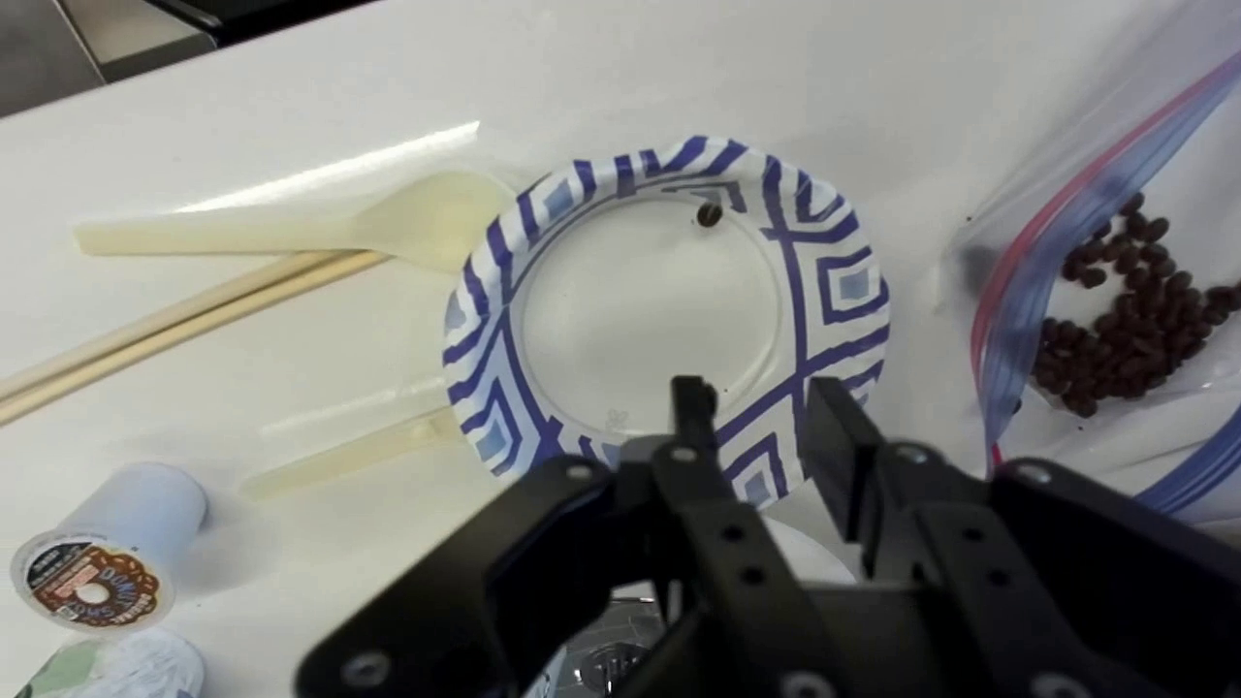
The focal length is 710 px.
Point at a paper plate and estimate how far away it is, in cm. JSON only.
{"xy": [618, 297], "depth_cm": 26.2}
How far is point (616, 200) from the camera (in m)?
0.237
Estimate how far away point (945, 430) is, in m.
0.313
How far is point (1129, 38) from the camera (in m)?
0.238
